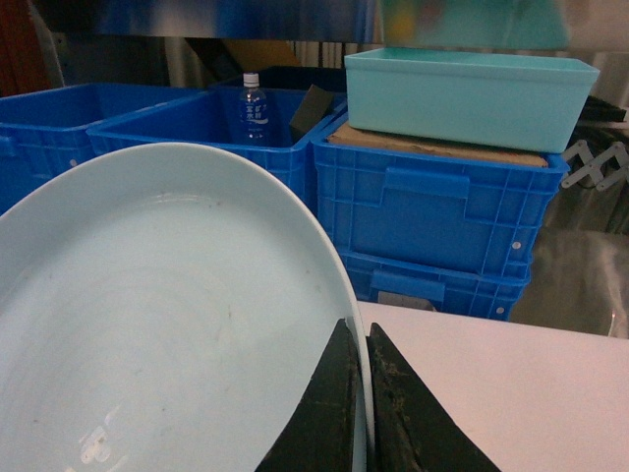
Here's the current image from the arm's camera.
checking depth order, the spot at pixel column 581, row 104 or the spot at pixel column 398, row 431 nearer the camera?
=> the spot at pixel column 398, row 431
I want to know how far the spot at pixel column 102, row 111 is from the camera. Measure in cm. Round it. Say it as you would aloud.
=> ninety-eight centimetres
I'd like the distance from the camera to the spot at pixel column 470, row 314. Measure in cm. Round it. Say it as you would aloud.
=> fifty-seven centimetres
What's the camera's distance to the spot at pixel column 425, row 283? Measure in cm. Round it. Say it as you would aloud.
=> fifty-six centimetres
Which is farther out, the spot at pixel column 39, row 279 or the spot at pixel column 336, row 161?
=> the spot at pixel column 336, row 161
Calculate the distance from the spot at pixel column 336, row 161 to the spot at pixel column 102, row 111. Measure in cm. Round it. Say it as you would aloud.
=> seventy-five centimetres
